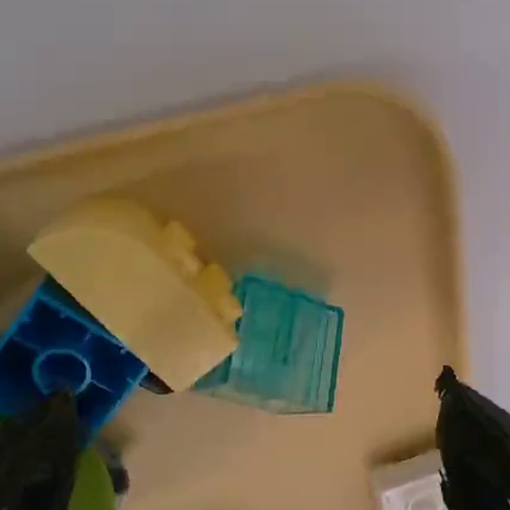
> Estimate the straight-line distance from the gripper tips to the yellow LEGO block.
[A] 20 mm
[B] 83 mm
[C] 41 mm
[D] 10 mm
[C]
